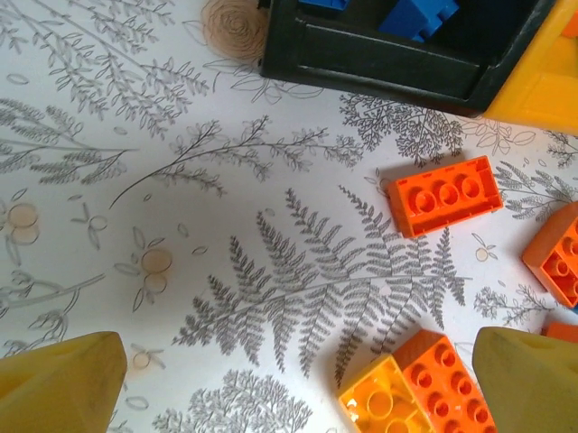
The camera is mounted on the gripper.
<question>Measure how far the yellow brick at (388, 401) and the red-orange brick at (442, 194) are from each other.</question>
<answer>~111 mm.</answer>
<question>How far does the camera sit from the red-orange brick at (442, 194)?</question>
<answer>~196 mm.</answer>
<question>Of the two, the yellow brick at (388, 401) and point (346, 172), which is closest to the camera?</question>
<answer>The yellow brick at (388, 401).</answer>
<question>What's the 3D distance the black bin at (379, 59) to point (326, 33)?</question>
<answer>~29 mm.</answer>
